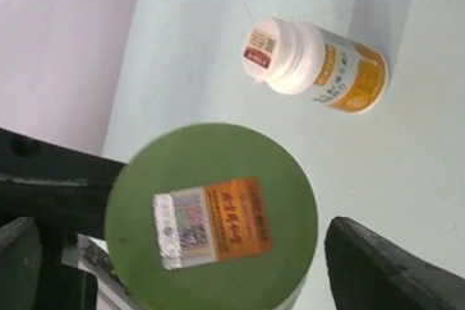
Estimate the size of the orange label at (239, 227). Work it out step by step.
Real size ≈ 1.7 cm
Endpoints: (230, 182), (245, 255)
Size in the image = √((245 - 230)² + (255 - 182)²) = 75 px
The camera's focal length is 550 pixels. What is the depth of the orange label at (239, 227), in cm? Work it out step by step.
Depth = focal length × real size / size in the image = 550 × 1.7 / 75 = 12.5 cm
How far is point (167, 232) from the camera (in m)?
0.123
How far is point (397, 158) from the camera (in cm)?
38.3
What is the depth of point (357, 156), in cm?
41.1
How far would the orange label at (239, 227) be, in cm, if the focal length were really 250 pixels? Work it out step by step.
Depth = focal length × real size / size in the image = 250 × 1.7 / 75 = 5.7 cm
